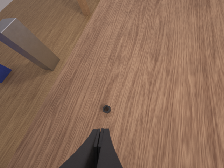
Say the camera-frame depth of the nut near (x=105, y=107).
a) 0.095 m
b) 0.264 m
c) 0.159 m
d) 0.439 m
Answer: b
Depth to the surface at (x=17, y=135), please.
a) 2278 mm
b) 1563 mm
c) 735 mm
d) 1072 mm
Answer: d
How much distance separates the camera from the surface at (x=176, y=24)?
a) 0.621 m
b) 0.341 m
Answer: b
